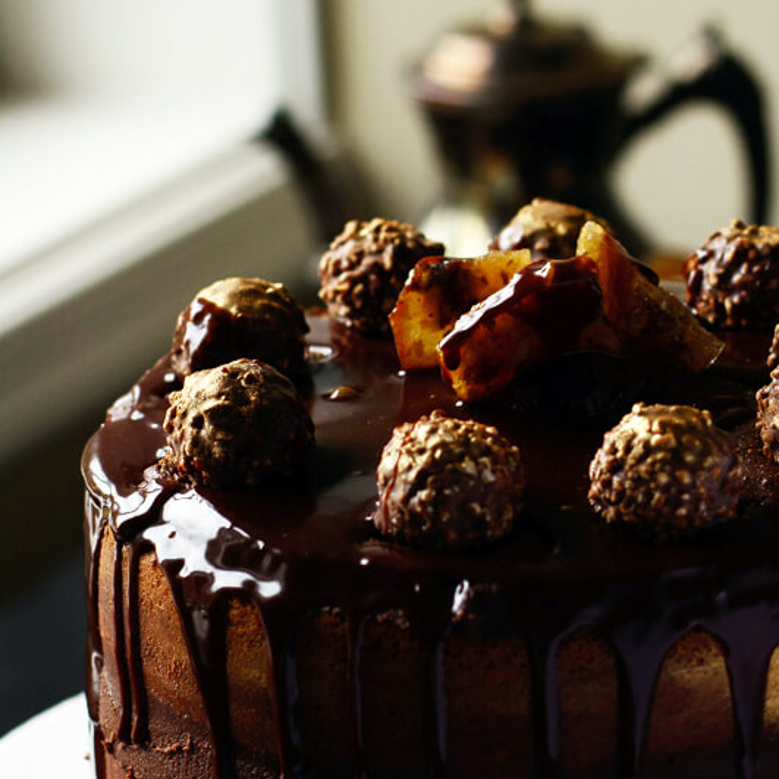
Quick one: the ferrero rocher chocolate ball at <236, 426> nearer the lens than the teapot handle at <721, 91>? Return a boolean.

true

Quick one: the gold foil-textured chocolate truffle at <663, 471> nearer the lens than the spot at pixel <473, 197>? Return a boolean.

true

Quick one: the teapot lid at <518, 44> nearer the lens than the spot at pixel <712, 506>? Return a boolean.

false

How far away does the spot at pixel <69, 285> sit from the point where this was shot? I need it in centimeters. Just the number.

99.1

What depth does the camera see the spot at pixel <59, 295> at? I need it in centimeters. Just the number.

98.1

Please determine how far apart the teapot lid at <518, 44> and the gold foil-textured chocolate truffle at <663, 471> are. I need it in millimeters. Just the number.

400

